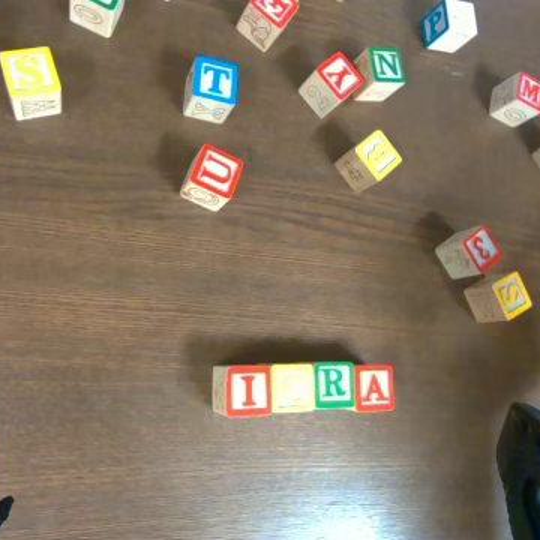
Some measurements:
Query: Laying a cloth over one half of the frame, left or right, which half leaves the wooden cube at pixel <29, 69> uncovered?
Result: right
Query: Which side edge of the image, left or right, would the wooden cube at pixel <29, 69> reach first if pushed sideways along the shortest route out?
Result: left
